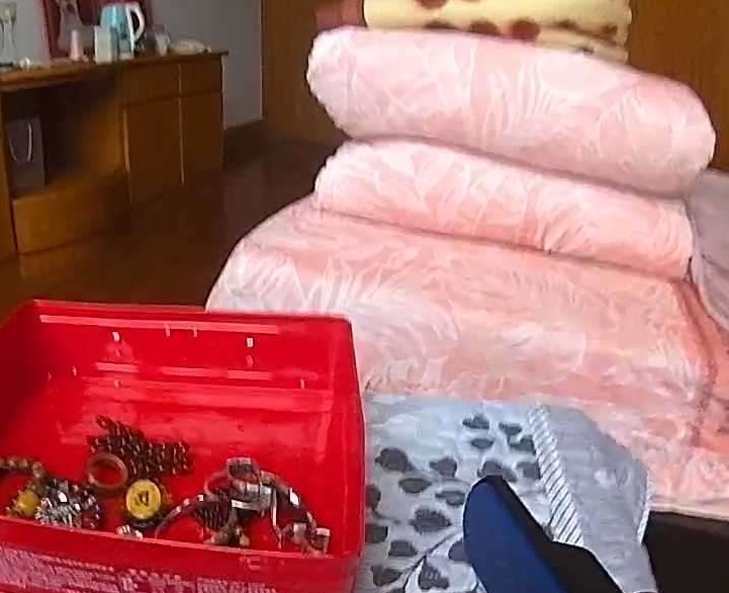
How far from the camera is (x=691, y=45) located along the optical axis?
2.82 m

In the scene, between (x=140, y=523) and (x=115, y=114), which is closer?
(x=140, y=523)

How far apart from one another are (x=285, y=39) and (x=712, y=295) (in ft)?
12.43

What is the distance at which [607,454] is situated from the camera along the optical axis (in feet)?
1.44

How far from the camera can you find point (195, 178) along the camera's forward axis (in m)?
2.82

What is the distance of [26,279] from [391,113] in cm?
136.9

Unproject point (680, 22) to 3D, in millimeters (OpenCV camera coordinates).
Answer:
(1768, -1419, 2794)

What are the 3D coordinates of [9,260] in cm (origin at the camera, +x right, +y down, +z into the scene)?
(-115.0, -12.4, 179.5)

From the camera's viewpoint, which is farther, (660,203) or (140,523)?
(660,203)

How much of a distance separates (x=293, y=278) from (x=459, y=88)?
379mm

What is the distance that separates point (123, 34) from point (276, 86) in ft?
6.69

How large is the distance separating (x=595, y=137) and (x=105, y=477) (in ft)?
2.61

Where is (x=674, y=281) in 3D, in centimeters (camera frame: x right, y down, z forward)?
(50.1, -2.5, 90.7)

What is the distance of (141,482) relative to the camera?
0.34 m

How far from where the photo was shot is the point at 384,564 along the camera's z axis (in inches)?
12.68

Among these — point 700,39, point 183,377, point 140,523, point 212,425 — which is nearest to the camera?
point 140,523

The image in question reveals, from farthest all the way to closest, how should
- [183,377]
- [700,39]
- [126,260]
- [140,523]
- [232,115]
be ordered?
1. [232,115]
2. [700,39]
3. [126,260]
4. [183,377]
5. [140,523]

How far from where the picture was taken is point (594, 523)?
35.8 cm

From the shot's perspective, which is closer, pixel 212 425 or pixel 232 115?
pixel 212 425

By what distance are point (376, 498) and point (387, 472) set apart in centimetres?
2.7

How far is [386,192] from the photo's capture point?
987mm

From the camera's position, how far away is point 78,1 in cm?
239.6

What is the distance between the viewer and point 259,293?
0.86m
